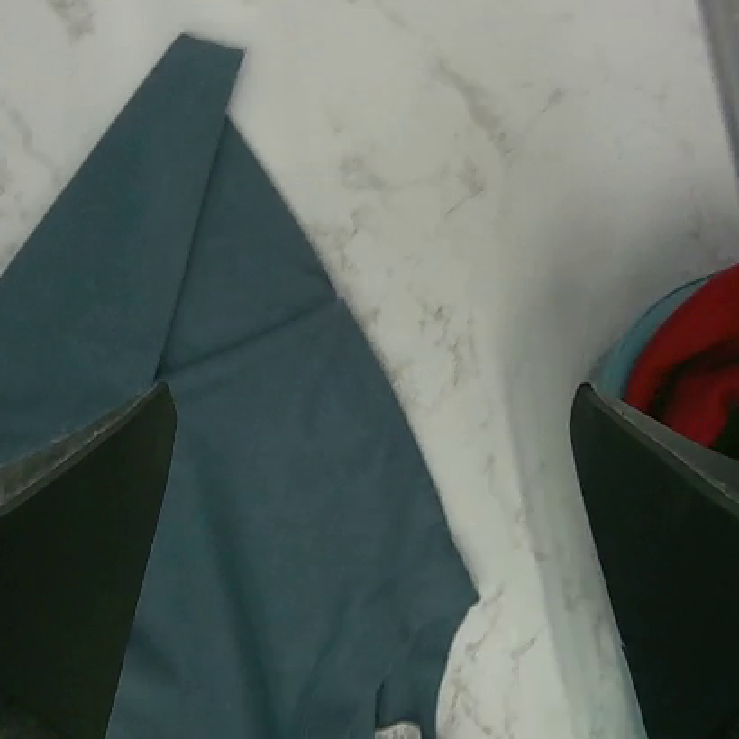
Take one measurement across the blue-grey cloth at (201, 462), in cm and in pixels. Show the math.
Physical size: about 30.0 cm
Opposite edges: (3, 276), (438, 684)
Size in the image = sqrt((438 - 3)^2 + (684 - 276)^2) = 596 px
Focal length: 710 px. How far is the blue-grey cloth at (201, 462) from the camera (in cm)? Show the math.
Distance from the camera = focal length * physical size / size in the image = 710 * 30.0 / 596 = 35.7 cm
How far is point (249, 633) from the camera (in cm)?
34.7
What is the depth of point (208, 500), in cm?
34.6
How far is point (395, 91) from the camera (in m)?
0.386
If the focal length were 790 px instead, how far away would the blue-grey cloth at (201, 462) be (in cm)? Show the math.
Distance from the camera = focal length * physical size / size in the image = 790 * 30.0 / 596 = 39.8 cm
